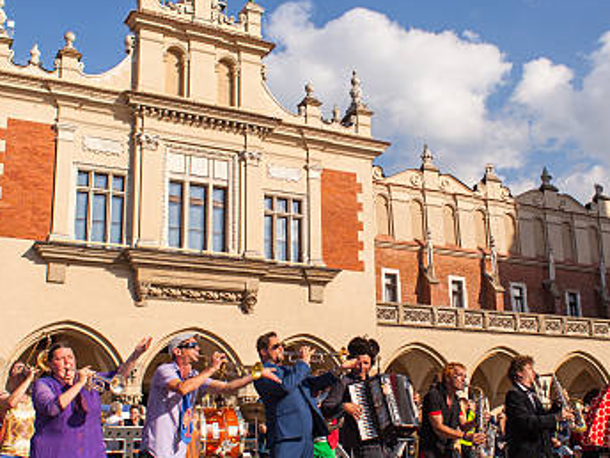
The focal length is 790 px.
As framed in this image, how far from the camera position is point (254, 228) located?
2182 centimetres

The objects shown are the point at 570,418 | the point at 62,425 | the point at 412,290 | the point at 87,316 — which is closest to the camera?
the point at 62,425

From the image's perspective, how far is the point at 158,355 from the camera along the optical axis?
21464 mm

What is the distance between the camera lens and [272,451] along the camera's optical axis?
255 inches

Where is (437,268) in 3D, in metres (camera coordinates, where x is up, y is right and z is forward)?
(-1.54, 5.11, 30.34)

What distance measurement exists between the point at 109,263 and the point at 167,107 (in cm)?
454

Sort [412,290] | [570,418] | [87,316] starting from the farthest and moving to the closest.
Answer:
[412,290], [87,316], [570,418]

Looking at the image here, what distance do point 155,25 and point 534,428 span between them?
697 inches

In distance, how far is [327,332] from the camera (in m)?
22.2

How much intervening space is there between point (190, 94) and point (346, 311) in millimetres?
7476

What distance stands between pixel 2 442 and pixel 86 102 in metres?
14.4

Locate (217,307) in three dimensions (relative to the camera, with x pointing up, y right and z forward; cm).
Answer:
(-209, -231, 2089)

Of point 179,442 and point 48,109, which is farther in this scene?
point 48,109

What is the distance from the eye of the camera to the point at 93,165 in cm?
2072

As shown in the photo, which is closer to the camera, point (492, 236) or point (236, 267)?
point (236, 267)

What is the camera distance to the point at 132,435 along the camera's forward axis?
1028 cm

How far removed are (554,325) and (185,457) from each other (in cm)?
2218

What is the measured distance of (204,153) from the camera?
21.9m

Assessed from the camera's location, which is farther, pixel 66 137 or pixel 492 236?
pixel 492 236

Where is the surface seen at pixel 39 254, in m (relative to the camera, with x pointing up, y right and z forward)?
(-0.63, -6.40, 19.34)

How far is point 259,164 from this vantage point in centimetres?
2252

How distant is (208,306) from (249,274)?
1374mm

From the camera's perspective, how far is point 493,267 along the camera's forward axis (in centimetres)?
3145
